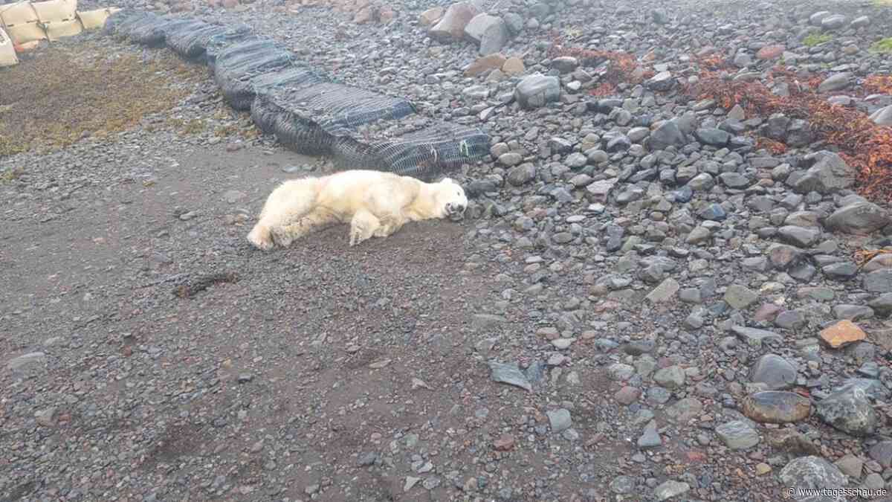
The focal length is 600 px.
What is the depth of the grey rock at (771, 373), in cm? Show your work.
Edge pixels: (750, 372), (797, 372)
Actual size ≈ 30.0 cm
Size in the image = 797 - 750 = 47 px
Depth = focal length × actual size / size in the image = 600 × 30.0 / 47 = 383.0 cm
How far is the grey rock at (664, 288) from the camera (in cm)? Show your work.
Edge pixels: (651, 302), (676, 280)
Actual size ≈ 26.5 cm
Size in the image = √((676 - 651)² + (302 - 280)²) = 33 px
Depth = focal length × actual size / size in the image = 600 × 26.5 / 33 = 481.8 cm
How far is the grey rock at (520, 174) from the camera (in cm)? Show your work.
Edge pixels: (506, 180), (535, 168)
Actual size ≈ 37.1 cm
Size in the image = √((535 - 506)² + (180 - 168)²) = 31 px
Depth = focal length × actual size / size in the image = 600 × 37.1 / 31 = 718.1 cm
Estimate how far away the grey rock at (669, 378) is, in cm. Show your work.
Edge pixels: (652, 377), (685, 377)
Actual size ≈ 21.8 cm
Size in the image = 685 - 652 = 33 px
Depth = focal length × actual size / size in the image = 600 × 21.8 / 33 = 396.4 cm
